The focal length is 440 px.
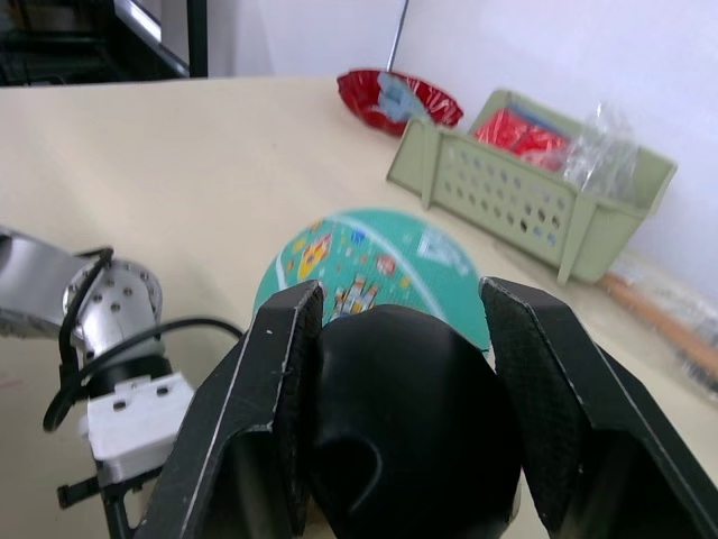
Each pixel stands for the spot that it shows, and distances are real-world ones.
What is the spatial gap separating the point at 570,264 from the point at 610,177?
123 mm

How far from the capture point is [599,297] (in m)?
0.534

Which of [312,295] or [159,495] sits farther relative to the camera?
[312,295]

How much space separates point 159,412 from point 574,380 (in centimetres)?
21.9

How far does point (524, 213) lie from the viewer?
1.733 ft

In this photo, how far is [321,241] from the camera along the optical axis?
290mm

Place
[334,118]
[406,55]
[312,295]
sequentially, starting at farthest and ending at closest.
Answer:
[406,55]
[334,118]
[312,295]

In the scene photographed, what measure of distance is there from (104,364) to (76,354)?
1.50 inches

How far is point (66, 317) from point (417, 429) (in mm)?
273

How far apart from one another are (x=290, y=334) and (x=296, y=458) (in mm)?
19

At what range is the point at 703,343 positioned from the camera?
0.506 meters

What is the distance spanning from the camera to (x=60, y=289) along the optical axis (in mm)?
277

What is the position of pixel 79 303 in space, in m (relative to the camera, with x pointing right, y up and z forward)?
(-0.173, -0.023, 0.267)

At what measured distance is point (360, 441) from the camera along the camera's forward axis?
0.214 feet

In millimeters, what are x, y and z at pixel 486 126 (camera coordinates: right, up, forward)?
(207, 228, 707)

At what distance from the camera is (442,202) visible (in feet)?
1.945

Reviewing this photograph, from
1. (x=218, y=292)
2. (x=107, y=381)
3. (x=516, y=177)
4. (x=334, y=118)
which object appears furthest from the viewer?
(x=334, y=118)

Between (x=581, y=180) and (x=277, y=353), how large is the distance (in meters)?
0.563

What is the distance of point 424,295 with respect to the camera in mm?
268

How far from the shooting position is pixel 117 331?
0.270m

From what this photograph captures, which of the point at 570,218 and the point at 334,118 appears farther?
the point at 334,118

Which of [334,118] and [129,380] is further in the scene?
[334,118]

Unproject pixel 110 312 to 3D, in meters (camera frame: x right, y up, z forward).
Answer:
(-0.157, -0.029, 0.275)
